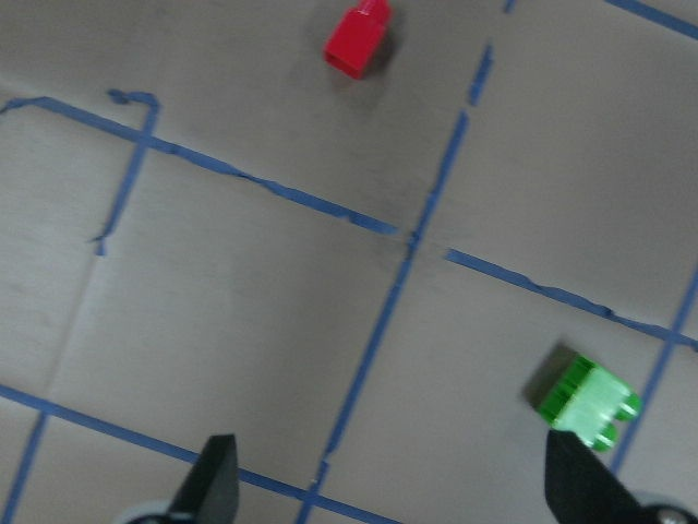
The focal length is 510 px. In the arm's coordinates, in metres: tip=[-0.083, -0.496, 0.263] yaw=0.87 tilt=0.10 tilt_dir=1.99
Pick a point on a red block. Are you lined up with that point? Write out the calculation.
Red block: at (354, 40)
Going straight down, the gripper lands at: (355, 327)
Error right in the picture ≈ 0.003 m
Error up in the picture ≈ 0.220 m
Picture right, in the arm's axes = (cos(yaw), sin(yaw)) = (cos(0.87), sin(0.87)) = (0.645, 0.764)
Picture up, in the arm's axes = (-sin(yaw), cos(yaw)) = (-0.764, 0.645)
Move = error right × picture right + error up × picture up = 0.003 × (0.645, 0.764) + 0.220 × (-0.764, 0.645) = (-0.166, 0.144) m
Goal = tip + move = (-0.083, -0.496) + (-0.166, 0.144) = (-0.249, -0.352) m
Distance to move = √((-0.166)² + 0.144²) = 0.220 m
Lined up (within 0.02 m)? 0.220 ≥ 0.02, so no
